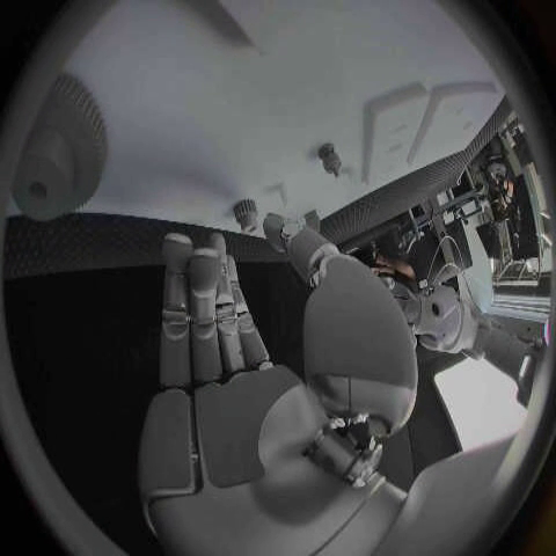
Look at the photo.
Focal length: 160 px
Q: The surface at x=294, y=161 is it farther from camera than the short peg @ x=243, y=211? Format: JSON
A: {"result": false}
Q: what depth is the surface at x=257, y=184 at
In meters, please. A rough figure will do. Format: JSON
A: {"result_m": 0.12}
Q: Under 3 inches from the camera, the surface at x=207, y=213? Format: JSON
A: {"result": false}
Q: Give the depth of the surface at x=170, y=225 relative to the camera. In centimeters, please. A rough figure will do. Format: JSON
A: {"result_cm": 12}
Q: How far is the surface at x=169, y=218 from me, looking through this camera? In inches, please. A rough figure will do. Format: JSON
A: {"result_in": 4}
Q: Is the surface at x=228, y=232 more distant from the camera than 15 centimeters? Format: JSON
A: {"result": true}
